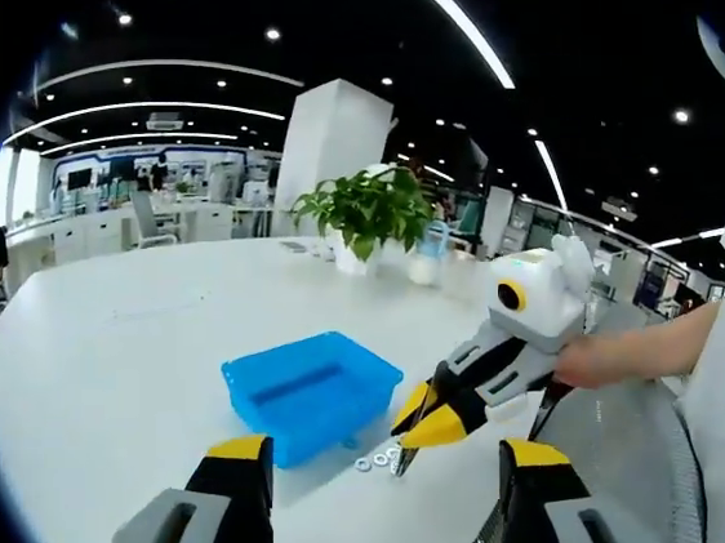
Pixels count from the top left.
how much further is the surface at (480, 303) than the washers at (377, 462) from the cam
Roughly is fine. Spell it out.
fifty-five centimetres
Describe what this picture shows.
A person's hand is holding a gripper with yellow-tipped jaws over small rings on a white table, beside a blue bin, with a potted plant and an office behind.
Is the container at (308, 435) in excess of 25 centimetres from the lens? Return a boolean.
false
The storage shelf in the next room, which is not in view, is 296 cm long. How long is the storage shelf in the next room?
The storage shelf in the next room is 296 cm long.
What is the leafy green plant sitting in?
A white pot
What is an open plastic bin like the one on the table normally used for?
Holding or sorting small items
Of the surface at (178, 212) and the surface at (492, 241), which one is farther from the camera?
the surface at (492, 241)
